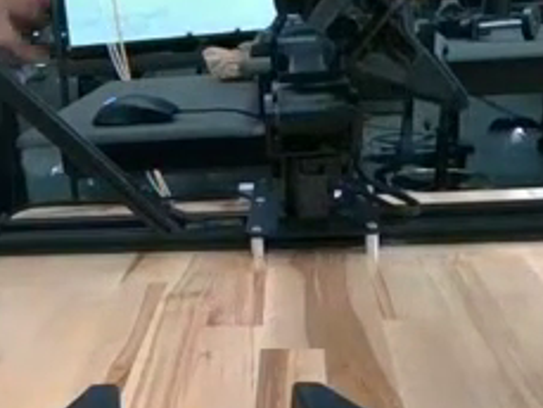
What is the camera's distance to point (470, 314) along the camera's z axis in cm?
59.7

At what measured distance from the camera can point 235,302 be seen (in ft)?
2.076

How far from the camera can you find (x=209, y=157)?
1044 millimetres

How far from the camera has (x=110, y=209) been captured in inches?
33.56

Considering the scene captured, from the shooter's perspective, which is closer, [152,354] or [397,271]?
[152,354]

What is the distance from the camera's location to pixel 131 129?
106.3 centimetres

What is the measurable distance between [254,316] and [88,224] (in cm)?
28.2

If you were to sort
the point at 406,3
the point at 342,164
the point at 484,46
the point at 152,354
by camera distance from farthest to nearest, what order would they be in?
the point at 484,46, the point at 342,164, the point at 406,3, the point at 152,354

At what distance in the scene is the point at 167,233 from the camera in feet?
2.511

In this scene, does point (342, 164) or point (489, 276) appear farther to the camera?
point (342, 164)

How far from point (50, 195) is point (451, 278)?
471 mm

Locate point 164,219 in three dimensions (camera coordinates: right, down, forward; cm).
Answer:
(-10.7, 1.5, 76.0)

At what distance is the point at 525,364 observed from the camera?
52.0cm

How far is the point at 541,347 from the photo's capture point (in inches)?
21.37

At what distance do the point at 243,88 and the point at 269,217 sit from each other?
571 millimetres

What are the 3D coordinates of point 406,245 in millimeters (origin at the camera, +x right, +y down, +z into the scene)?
(124, 41, 759)

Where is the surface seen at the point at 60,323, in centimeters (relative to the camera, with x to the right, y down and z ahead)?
(-16.9, 9.5, 59.6)

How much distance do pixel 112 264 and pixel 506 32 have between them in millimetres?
660

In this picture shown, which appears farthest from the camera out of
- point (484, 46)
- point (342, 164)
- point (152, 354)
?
point (484, 46)

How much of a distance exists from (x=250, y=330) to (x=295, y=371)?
2.76 inches

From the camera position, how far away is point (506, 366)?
0.517 m

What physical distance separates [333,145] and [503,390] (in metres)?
0.309

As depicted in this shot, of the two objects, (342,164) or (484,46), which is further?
(484,46)
